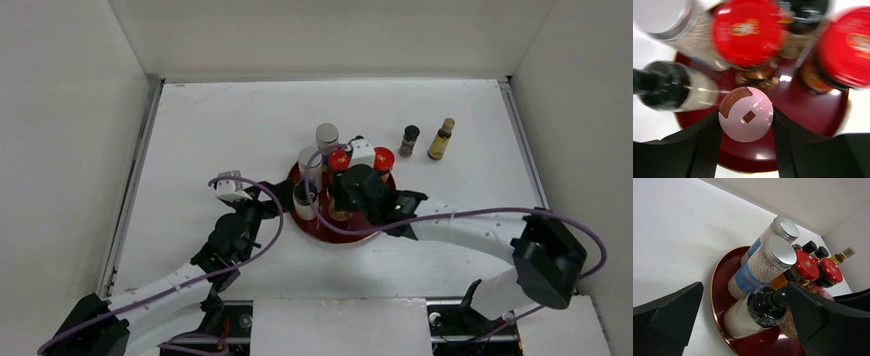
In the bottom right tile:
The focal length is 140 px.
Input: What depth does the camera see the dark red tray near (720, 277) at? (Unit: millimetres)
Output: The dark red tray near (720, 277) is at a depth of 315 mm.
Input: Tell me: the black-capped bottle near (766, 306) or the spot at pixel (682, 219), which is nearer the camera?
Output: Between the black-capped bottle near (766, 306) and the spot at pixel (682, 219), the lens is nearest to the black-capped bottle near (766, 306).
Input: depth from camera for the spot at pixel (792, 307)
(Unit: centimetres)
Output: The depth of the spot at pixel (792, 307) is 13.2 cm.
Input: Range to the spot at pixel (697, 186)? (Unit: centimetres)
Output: Relative to the camera, the spot at pixel (697, 186) sits at a depth of 45.1 cm.
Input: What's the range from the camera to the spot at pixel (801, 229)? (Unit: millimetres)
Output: Looking through the camera, the spot at pixel (801, 229) is about 738 mm away.
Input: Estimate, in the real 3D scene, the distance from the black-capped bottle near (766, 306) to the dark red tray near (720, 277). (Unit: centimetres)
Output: A string stretched from the black-capped bottle near (766, 306) to the dark red tray near (720, 277) would measure 15.2 cm.
